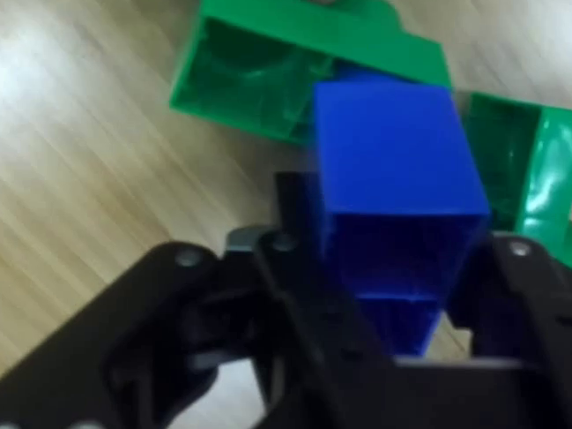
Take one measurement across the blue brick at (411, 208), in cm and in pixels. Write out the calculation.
Real span ≈ 3.2 cm
Opposite edges: (320, 214), (487, 204)
Span in pixels = √((487 - 320)² + (214 - 204)²) = 167 px
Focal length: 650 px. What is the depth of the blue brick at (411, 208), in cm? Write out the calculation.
Distance = focal length · real span / span in pixels = 650 · 3.2 / 167 = 12.5 cm
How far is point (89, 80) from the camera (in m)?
0.182
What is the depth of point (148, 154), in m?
0.189
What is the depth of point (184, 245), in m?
0.120
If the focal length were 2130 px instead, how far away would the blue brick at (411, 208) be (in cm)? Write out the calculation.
Distance = focal length · real span / span in pixels = 2130 · 3.2 / 167 = 40.8 cm
